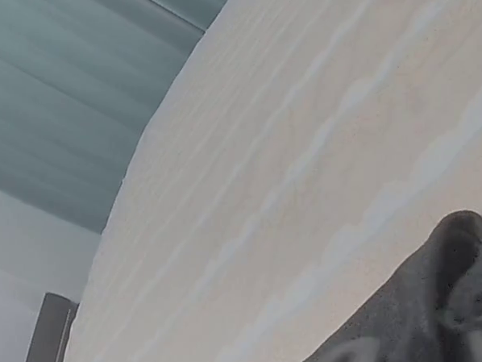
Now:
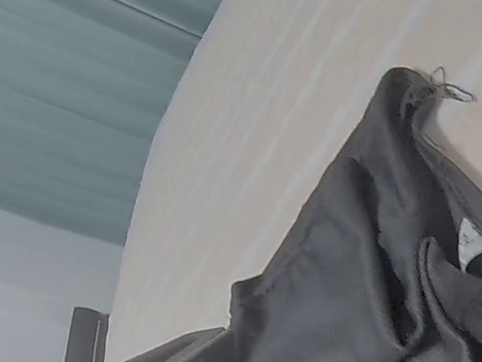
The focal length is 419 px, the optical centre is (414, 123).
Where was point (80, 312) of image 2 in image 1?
[51, 299]
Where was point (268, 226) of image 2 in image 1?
[229, 356]
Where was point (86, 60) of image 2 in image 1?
[85, 43]
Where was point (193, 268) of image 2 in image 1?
[145, 338]
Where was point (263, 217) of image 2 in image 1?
[224, 335]
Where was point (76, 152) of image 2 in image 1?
[65, 136]
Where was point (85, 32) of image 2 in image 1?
[87, 13]
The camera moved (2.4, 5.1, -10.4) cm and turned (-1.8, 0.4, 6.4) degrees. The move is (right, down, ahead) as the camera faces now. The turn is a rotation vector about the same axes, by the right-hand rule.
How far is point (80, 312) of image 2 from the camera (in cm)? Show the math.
Same point in image 1: (51, 299)
Lens distortion: too large to triangulate
Depth by eye ≈ 186.3 cm
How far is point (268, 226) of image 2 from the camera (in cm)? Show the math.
Same point in image 1: (229, 356)
Lens distortion: too large to triangulate
Depth by eye ≈ 30.2 cm
